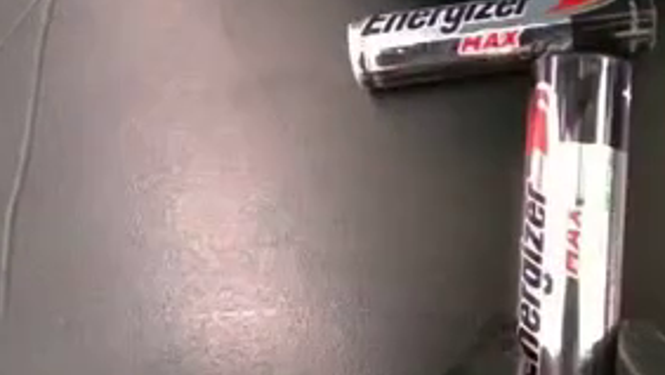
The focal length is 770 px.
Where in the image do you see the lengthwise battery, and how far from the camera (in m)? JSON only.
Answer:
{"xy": [571, 234], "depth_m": 0.093}

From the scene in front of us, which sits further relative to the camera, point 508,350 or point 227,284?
point 227,284

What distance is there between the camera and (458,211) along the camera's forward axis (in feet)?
0.346

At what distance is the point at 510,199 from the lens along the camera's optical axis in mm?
106

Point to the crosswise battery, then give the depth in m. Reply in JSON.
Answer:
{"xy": [496, 29], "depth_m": 0.100}

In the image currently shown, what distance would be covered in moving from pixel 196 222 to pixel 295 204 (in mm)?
14

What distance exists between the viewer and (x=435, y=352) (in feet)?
0.342

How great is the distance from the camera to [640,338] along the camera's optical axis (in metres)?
0.090

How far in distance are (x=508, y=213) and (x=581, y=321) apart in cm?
2.0

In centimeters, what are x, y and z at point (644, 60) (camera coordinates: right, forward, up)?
(4.3, 10.2, 1.8)

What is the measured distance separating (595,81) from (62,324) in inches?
3.16

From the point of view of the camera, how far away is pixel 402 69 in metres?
0.105

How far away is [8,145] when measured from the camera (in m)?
0.119

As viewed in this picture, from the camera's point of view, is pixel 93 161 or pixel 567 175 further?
pixel 93 161

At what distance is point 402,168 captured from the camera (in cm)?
10.7

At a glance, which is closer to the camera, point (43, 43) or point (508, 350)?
point (508, 350)

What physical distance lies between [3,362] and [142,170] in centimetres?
3.3

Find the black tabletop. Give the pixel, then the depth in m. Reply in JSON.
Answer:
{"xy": [83, 270], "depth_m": 0.115}

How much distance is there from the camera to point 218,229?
0.365ft

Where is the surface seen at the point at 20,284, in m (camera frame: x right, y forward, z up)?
(-0.043, 0.117, -0.014)
